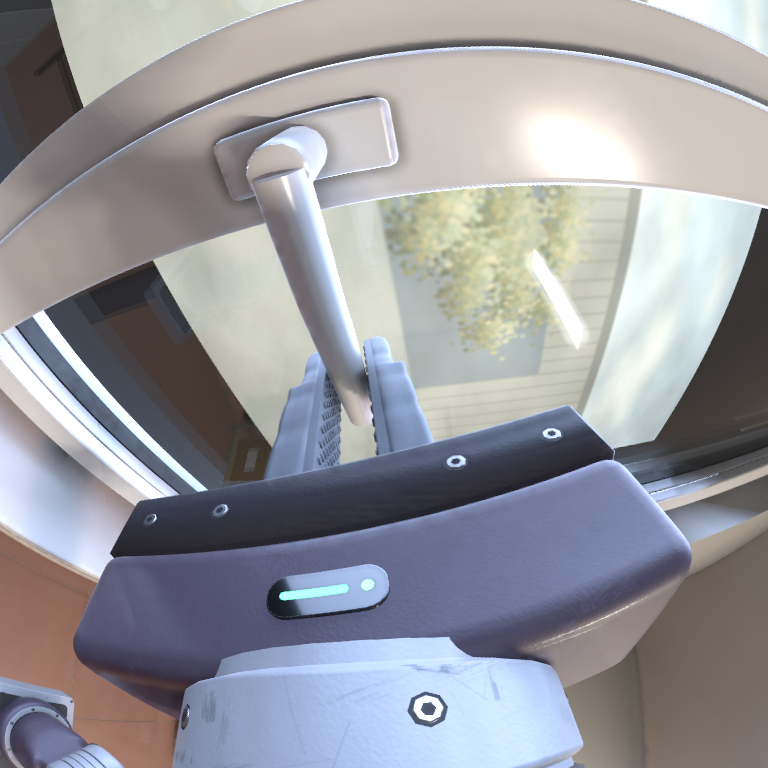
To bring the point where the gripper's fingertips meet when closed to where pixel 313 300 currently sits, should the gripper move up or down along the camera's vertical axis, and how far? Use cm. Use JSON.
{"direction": "up", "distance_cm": 1.8}

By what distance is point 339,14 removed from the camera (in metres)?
0.095

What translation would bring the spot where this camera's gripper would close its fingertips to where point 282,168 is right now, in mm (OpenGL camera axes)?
(-13, 52, 96)

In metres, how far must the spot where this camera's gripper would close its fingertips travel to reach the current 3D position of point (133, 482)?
0.378

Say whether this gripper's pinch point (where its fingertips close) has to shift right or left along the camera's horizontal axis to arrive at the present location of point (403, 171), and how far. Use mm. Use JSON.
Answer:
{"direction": "right", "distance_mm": 24}

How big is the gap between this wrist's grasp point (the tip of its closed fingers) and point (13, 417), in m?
0.435

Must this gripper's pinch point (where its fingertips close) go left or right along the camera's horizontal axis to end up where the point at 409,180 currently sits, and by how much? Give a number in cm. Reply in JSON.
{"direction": "right", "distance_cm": 2.7}

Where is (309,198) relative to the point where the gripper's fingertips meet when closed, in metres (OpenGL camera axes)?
(-0.005, 0.045, 0.089)

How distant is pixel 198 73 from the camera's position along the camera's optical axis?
4.26 inches

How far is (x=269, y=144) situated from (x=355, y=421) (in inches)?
4.95

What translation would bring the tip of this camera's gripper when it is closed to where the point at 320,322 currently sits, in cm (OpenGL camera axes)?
(-0.6, 1.2, 6.1)

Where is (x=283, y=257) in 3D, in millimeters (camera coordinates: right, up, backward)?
(-31, 40, -107)

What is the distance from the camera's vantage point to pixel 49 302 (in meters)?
0.166

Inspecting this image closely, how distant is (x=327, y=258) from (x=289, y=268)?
13 millimetres

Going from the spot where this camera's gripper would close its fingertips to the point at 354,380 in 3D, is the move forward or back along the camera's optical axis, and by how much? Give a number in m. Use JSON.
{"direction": "back", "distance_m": 0.034}

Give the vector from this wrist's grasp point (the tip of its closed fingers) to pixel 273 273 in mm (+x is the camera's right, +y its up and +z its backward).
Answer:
(-640, 647, -1848)

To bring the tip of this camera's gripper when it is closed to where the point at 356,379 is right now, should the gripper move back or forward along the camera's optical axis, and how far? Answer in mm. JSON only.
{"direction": "back", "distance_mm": 33}

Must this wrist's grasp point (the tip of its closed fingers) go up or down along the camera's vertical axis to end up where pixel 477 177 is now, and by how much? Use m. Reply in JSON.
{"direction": "up", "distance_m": 0.076}

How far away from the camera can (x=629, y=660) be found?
133.3 cm
